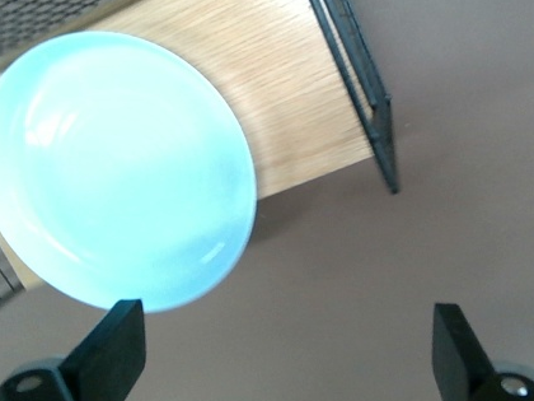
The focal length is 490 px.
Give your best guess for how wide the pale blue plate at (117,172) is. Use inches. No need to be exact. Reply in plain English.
The width of the pale blue plate at (117,172) is 7 inches.
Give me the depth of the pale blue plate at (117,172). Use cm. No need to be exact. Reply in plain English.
From the lens, the pale blue plate at (117,172) is about 32 centimeters away.
